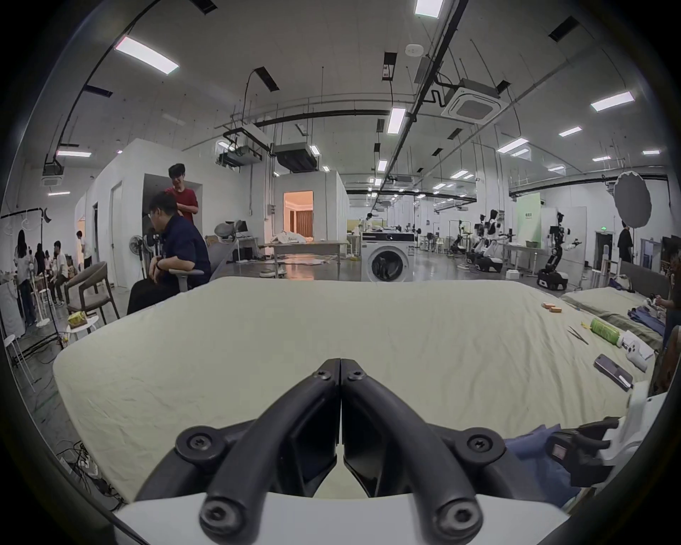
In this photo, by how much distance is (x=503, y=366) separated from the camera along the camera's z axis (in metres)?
0.33

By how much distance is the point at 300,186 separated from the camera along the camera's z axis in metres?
6.83

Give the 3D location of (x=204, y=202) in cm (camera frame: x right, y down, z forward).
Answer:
(-374.9, -195.1, 449.8)

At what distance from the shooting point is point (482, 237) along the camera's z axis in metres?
4.78

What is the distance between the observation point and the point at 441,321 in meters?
0.58

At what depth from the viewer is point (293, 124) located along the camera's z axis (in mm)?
6280

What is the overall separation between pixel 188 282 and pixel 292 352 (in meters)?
1.14

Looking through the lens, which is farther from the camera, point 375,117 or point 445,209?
point 445,209

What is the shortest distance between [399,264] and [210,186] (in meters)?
5.57

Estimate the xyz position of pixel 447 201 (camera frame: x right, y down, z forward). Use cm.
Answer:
(446.5, -299.4, 732.1)

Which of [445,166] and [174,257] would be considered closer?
[174,257]

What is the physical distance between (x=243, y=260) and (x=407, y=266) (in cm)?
514.2

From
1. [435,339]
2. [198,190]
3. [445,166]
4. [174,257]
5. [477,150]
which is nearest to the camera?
[435,339]

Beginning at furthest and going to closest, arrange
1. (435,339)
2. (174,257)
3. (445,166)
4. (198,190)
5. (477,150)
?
(445,166), (477,150), (198,190), (174,257), (435,339)

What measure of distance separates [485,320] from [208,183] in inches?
251.55

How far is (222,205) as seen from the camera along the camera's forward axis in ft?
17.24

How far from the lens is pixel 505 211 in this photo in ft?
17.49

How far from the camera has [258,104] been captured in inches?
181.15

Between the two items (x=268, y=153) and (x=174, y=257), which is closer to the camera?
(x=174, y=257)

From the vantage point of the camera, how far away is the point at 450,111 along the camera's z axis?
260.0 cm

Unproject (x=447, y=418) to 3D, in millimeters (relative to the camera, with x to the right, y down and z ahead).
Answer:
(171, 234, 237)

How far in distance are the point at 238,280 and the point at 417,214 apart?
7898 mm

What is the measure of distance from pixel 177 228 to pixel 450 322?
5.329ft
